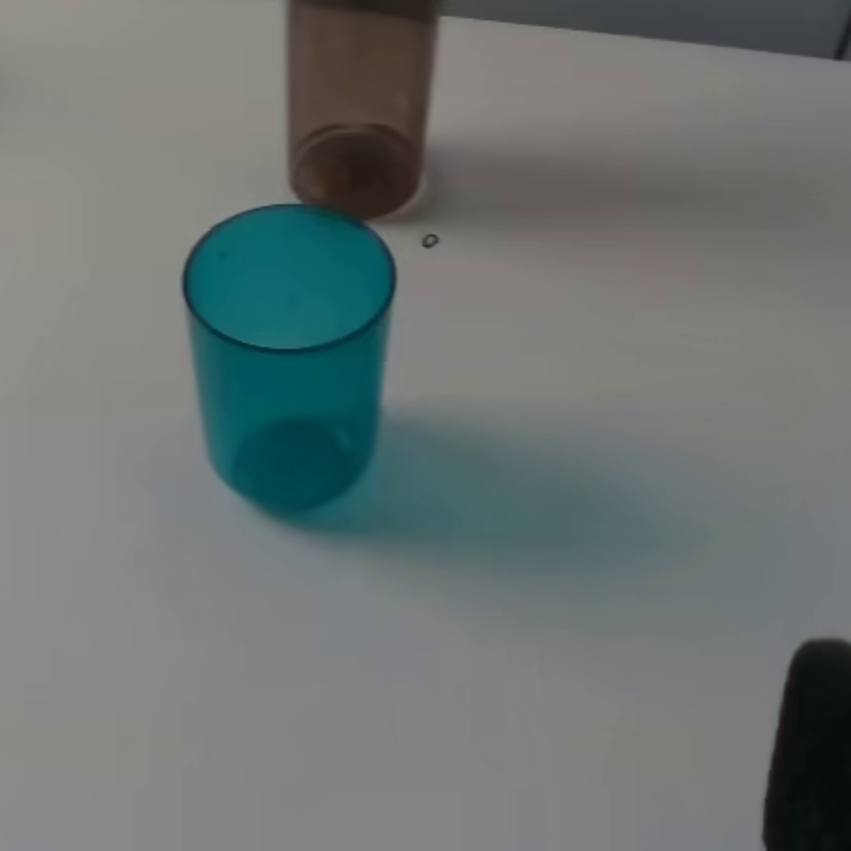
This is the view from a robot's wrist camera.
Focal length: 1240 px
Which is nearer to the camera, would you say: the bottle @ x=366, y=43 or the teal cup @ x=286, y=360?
teal cup
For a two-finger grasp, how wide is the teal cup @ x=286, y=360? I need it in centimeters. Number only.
6.1
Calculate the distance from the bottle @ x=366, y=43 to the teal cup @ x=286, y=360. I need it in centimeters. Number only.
18.7
